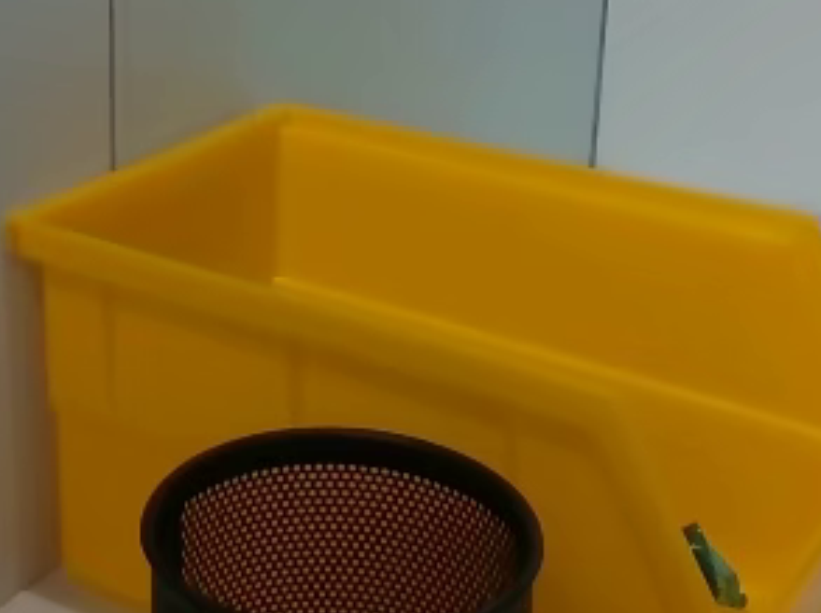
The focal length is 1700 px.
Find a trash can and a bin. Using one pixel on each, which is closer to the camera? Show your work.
Trash can: pixel (343, 572), depth ≈ 38.4 cm
Bin: pixel (654, 351), depth ≈ 51.1 cm
Depths: 38.4 < 51.1
Answer: trash can
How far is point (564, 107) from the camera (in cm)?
82.9
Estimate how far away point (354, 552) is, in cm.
38.3
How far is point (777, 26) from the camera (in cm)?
80.6
